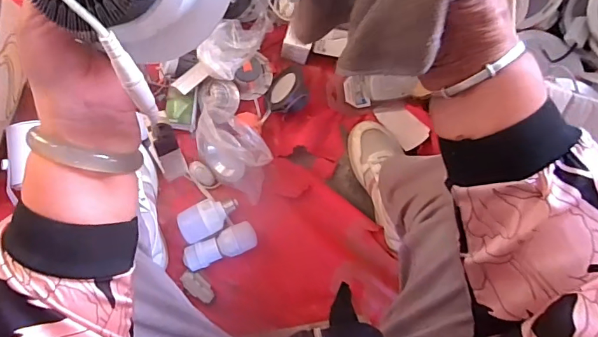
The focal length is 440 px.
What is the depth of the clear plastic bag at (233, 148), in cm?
76.0
